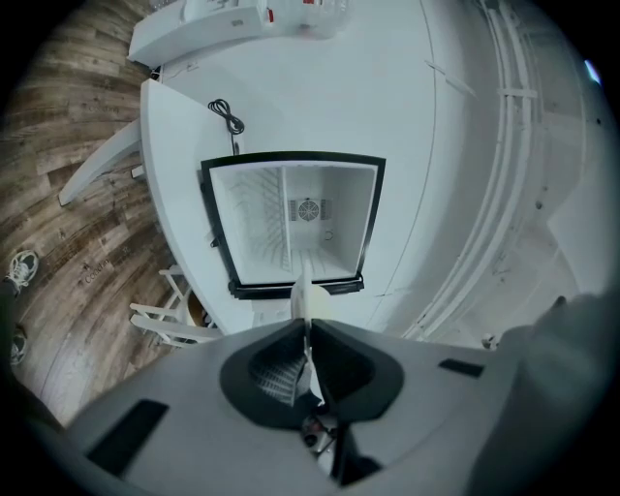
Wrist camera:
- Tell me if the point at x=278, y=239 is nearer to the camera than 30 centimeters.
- no
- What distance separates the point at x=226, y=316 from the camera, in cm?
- roughly 42.3 centimeters
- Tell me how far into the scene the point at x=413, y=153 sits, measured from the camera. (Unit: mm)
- roughly 902 millimeters
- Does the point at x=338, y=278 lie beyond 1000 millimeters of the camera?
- no
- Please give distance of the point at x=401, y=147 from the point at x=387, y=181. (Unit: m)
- roughly 0.291 meters
